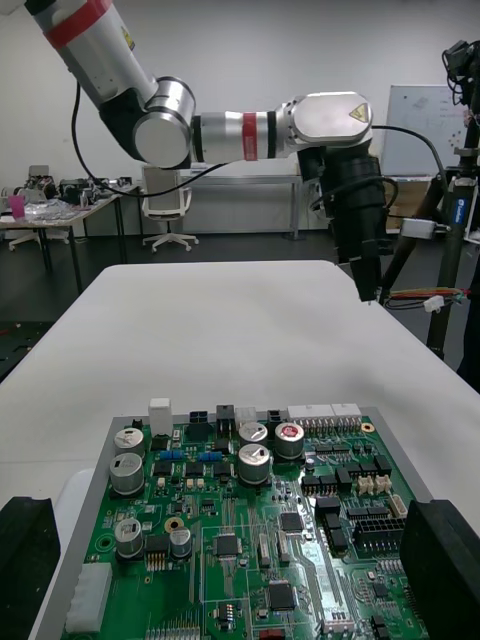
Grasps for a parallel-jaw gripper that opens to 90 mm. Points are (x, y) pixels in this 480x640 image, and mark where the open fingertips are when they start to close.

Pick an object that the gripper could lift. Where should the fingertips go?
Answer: [[196, 456], [198, 407]]

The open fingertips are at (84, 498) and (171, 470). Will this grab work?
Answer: Yes

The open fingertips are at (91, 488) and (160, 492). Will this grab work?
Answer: Yes

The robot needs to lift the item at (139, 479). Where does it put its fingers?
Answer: [[75, 480], [183, 482]]

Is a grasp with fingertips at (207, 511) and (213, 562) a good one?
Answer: No

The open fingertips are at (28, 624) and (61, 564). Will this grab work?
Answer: No

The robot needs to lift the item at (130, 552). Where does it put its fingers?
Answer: [[117, 581], [165, 515]]

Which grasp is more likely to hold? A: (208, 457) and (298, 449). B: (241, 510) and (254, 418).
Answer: B

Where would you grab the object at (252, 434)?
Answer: [[231, 435], [282, 482]]

